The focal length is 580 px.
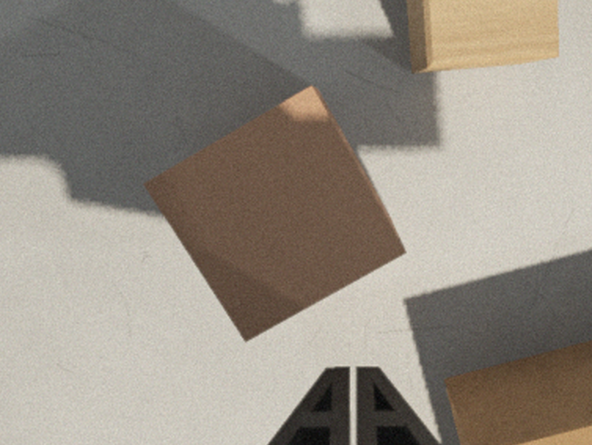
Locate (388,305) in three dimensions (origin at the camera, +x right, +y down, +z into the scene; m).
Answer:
(0.027, 0.024, 0.166)

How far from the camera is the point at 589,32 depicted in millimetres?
146

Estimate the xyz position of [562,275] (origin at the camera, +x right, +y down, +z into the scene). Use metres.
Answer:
(0.077, 0.015, 0.160)

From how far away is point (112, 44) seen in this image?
0.511ft

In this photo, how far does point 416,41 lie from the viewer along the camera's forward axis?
0.14 m

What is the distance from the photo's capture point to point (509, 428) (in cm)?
13.7

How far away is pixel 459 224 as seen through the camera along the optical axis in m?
0.16

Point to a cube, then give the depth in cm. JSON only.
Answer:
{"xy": [278, 214], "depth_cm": 12.1}

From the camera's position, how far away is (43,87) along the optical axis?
0.523 feet

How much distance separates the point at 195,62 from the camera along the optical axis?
15.5cm

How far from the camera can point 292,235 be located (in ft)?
0.40
